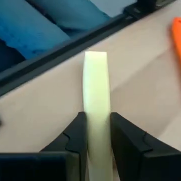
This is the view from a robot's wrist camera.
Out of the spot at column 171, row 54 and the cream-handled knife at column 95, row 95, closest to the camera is the cream-handled knife at column 95, row 95.
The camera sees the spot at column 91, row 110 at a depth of 106 millimeters.
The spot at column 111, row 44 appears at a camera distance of 156 millimeters.
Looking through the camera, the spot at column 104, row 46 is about 153 millimeters away.
